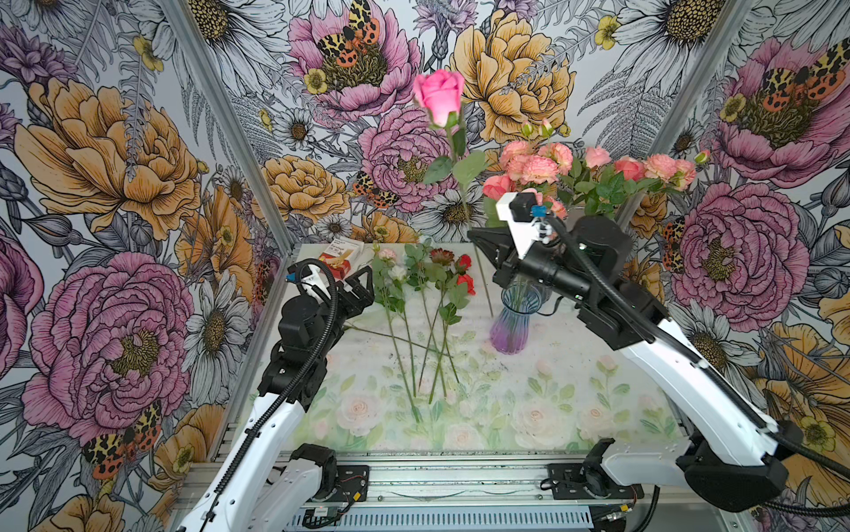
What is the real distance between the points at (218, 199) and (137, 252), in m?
0.288
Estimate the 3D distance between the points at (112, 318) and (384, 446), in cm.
59.6
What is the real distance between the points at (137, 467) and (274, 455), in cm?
39.4
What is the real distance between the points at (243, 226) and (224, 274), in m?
0.170
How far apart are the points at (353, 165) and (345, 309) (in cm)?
56.2
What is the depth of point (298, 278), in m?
0.592
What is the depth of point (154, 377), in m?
0.679
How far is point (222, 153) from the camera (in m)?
0.906
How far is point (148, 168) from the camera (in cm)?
66.5
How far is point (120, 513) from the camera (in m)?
0.605
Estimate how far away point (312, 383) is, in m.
0.530
